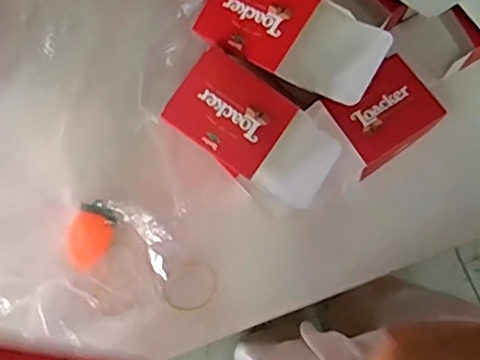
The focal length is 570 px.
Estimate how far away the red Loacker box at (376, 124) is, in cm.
59.7
